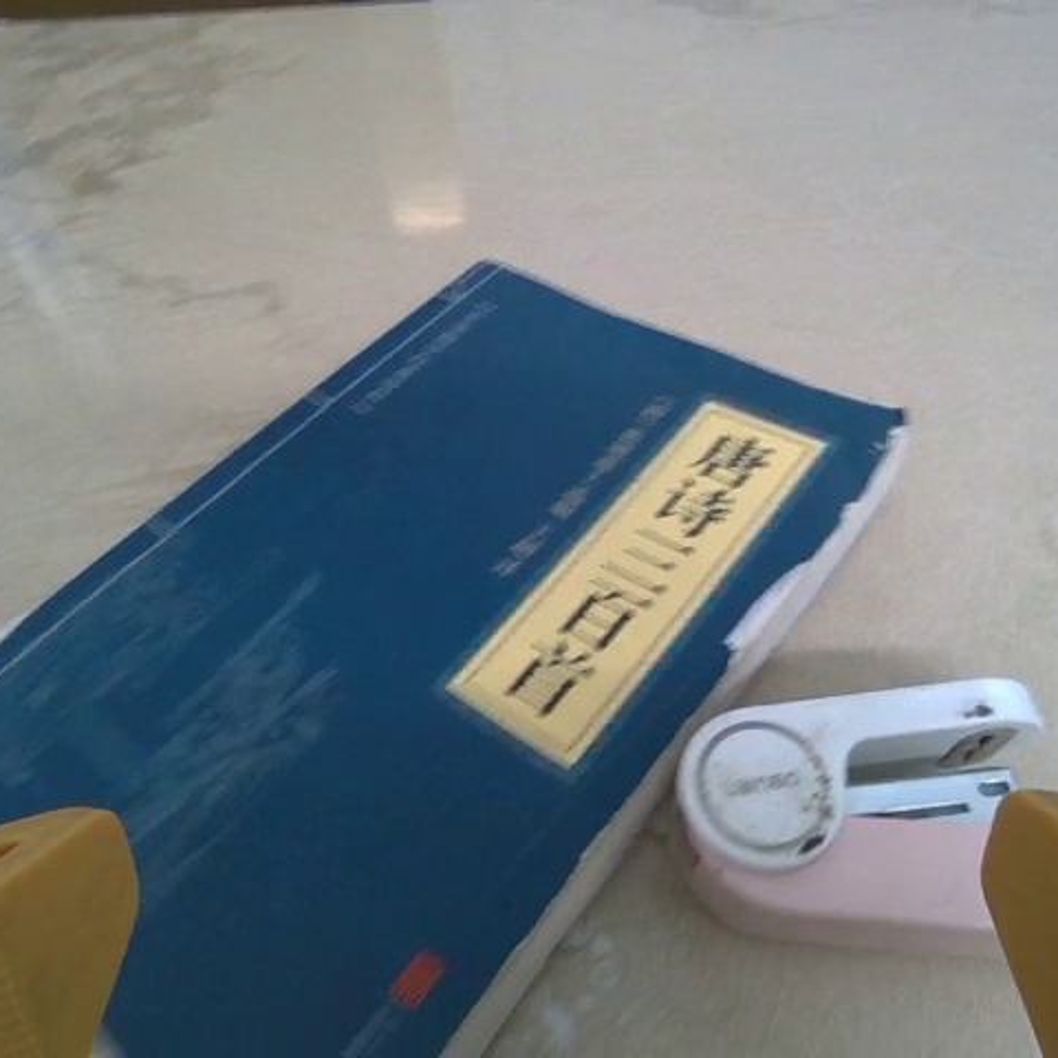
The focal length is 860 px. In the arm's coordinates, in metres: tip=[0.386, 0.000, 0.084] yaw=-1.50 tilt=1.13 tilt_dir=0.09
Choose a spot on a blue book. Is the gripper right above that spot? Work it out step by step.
Blue book: pixel (397, 706)
Going straight down, the gripper lands at: (563, 956)
Gap right in the image ~ -0.031 m
Gap up in the image ~ 0.043 m
Image right, in the arm's axes = (cos(yaw), sin(yaw)) = (cos(-1.50), sin(-1.50)) = (0.071, -0.997)
Image up, in the arm's axes = (-sin(yaw), cos(yaw)) = (0.997, 0.071)
Move = gap right * image right + gap up * image up = -0.031 * (0.071, -0.997) + 0.043 * (0.997, 0.071) = (0.041, 0.034) m
New position = tip + move = (0.386, 0.000) + (0.041, 0.034) = (0.427, 0.034) m
Distance to move = sqrt(0.041**2 + 0.034**2) = 0.053 m
Lined up (within 0.02 m)? 0.053 >= 0.02, so no
